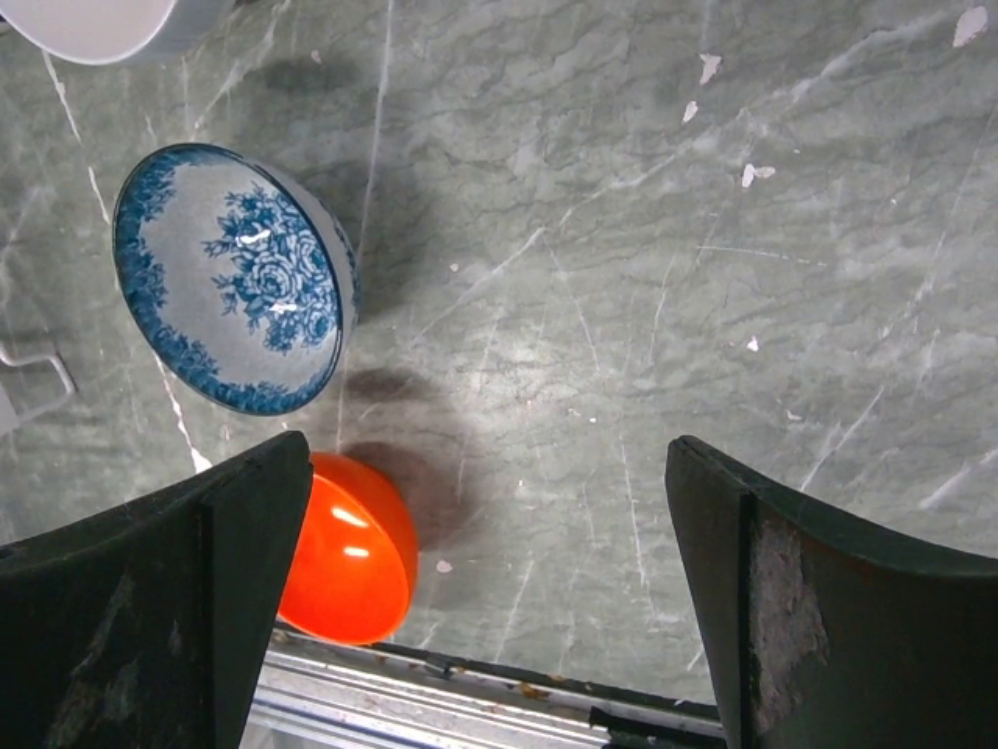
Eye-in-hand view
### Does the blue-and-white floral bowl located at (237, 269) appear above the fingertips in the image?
yes

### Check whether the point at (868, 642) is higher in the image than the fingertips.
no

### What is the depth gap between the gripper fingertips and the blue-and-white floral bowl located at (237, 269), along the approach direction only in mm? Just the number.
152

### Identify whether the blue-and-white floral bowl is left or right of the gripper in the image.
left

